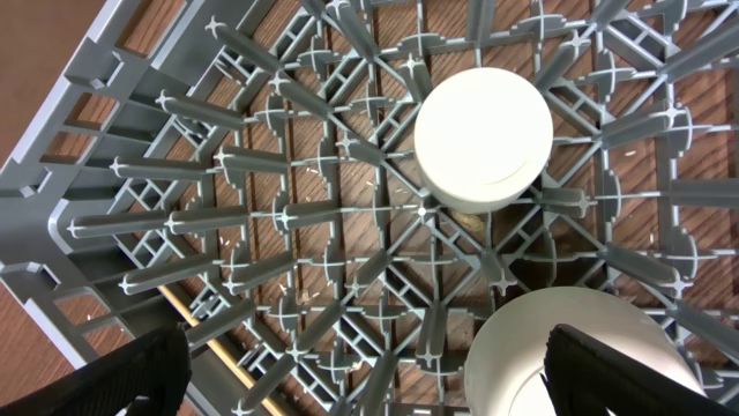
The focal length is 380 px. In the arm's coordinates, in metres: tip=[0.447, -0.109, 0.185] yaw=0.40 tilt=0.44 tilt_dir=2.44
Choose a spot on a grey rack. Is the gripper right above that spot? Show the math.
Grey rack: at (73, 253)
Spot straight below the gripper: (419, 245)
Gap right in the picture ≈ -0.269 m
Gap up in the picture ≈ -0.011 m
Picture right, in the arm's axes = (cos(yaw), sin(yaw)) = (cos(0.40), sin(0.40)) = (0.921, 0.389)
Picture up, in the arm's axes = (-sin(yaw), cos(yaw)) = (-0.389, 0.921)
Move = gap right · picture right + gap up · picture up = -0.269 · (0.921, 0.389) + (-0.011) · (-0.389, 0.921) = (-0.243, -0.115) m
Target = tip + move = (0.447, -0.109) + (-0.243, -0.115) = (0.204, -0.224) m
Distance to move = √((-0.243)² + (-0.115)²) = 0.269 m
Lined up (within 0.02 m)? 0.269 ≥ 0.02, so no
